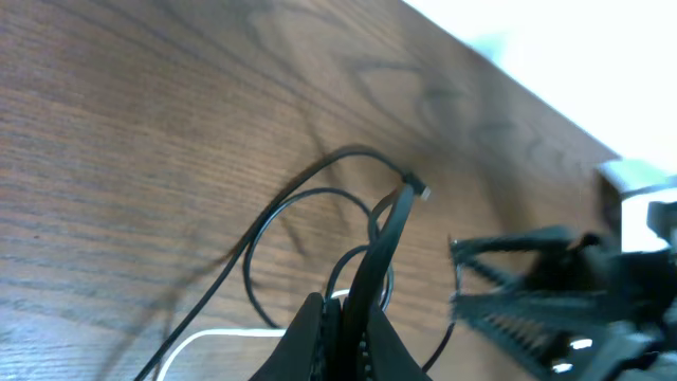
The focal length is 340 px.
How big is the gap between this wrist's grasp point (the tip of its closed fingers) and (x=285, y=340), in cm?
3.1

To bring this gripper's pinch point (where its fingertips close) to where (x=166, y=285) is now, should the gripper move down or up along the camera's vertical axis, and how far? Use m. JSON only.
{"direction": "down", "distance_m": 0.032}

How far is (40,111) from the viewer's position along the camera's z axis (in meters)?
0.202

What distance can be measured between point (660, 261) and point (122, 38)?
0.351 m

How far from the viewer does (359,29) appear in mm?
338

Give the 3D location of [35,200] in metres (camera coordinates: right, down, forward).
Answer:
(-0.180, 0.006, 0.201)

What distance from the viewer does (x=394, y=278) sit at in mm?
359

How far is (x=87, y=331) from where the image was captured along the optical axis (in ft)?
0.699

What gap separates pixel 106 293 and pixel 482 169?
1.377ft

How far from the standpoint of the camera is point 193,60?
25.1 centimetres

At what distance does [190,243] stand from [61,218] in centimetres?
7.7

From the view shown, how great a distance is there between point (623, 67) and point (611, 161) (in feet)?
1.144

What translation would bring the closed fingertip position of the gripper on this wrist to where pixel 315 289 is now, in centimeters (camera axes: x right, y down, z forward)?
(-2.1, 5.4, 21.1)

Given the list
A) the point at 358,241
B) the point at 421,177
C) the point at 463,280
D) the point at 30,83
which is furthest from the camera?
the point at 463,280

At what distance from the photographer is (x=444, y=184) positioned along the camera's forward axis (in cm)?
40.6

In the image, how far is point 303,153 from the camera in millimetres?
301

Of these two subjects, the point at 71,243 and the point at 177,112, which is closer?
the point at 71,243

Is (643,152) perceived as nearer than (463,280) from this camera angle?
No

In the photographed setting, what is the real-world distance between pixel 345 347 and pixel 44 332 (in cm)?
22.1

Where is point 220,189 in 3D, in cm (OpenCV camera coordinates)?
(-9.1, -0.1, 26.1)

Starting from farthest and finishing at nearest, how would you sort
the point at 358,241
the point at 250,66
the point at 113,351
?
the point at 358,241, the point at 250,66, the point at 113,351

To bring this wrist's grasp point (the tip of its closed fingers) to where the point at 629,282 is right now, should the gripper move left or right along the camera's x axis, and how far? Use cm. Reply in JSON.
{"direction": "right", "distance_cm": 17.2}

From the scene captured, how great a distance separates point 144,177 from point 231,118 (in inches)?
2.98

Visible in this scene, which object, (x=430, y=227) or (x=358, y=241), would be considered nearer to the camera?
(x=358, y=241)

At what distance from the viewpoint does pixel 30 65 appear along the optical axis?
200mm

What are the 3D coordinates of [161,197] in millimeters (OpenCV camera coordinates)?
(-125, 5, 238)

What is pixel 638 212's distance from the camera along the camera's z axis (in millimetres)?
180
